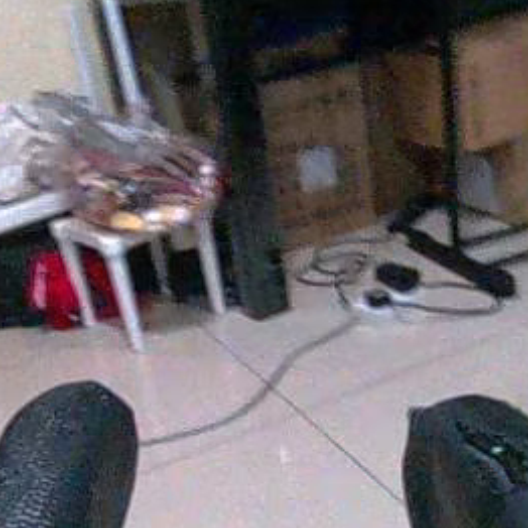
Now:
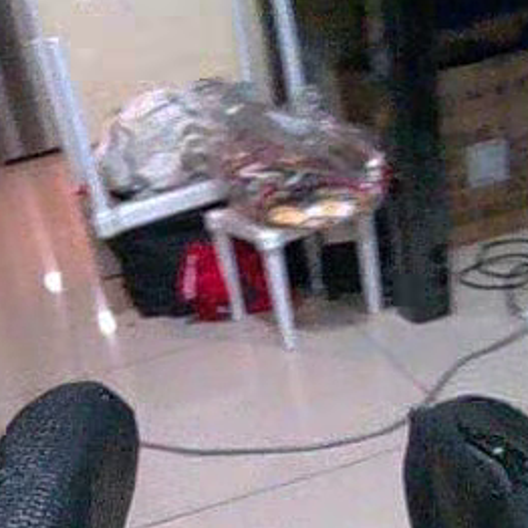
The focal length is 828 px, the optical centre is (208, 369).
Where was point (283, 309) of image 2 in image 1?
[129, 313]
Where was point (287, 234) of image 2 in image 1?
[128, 240]
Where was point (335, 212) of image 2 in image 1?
[172, 217]
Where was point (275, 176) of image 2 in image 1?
[113, 184]
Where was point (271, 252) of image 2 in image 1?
[114, 258]
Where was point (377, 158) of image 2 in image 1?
[208, 165]
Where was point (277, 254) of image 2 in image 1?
[120, 260]
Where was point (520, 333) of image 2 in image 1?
[349, 324]
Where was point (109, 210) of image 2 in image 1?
out of view
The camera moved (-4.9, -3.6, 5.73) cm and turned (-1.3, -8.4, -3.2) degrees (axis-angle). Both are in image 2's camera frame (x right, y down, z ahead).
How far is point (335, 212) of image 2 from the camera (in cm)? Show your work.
Same point in image 1: (172, 217)
Lens distortion: small
With the camera's turn undone = (172, 217) rotated by (1.3, 8.4, 3.2) degrees = (303, 198)
Shift in x = 303 - 335 = -32 px
Pixels from centre = 303 - 208 = 95 px
Depth = (focal length × move right - pixels from centre × move ahead) / shift = (828 × (-4.9) - 95 × 5.73) / (-32) = (-4057.2 - 544.35) / (-32) = -4601.55 / (-32) = 143.8 cm
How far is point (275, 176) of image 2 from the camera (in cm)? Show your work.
Same point in image 1: (113, 184)
Lens distortion: small
With the camera's turn undone = (113, 184) rotated by (1.3, 8.4, 3.2) degrees = (246, 164)
Shift in x = 246 - 275 = -29 px
Pixels from centre = 246 - 208 = 38 px
Depth = (focal length × move right - pixels from centre × move ahead) / shift = (828 × (-4.9) - 38 × 5.73) / (-29) = (-4057.2 - 217.74) / (-29) = -4274.94 / (-29) = 147.4 cm
